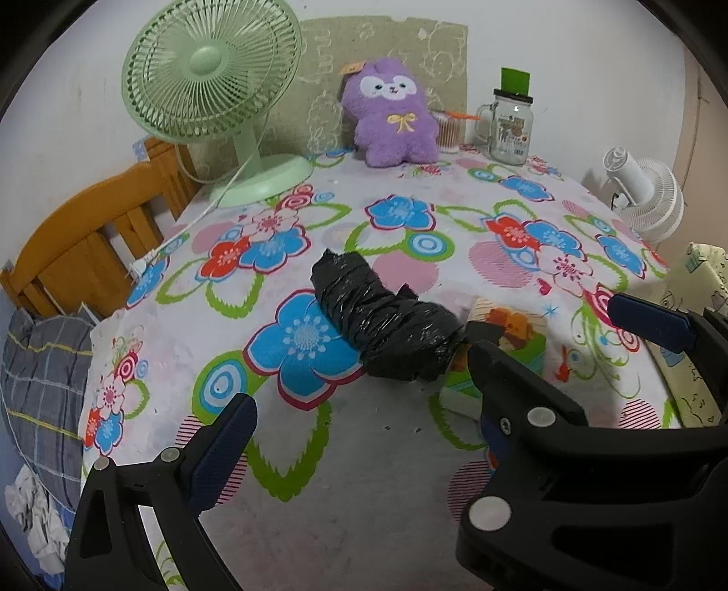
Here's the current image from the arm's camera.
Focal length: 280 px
I want to know how far the spot at pixel <583, 188> is from the camera. Round it.
=> about 14in
Could you work out the distance between the spot at pixel <362, 516> and the spot at pixel <594, 415>? Round it.
=> about 6in
What depth does the camera see the spot at pixel <529, 130> at? Round it.
=> about 14in
Say the depth of the spot at pixel <594, 415>. Round it.
=> about 5in
Report the depth value at the spot at pixel <604, 286>. Round it.
=> about 8in
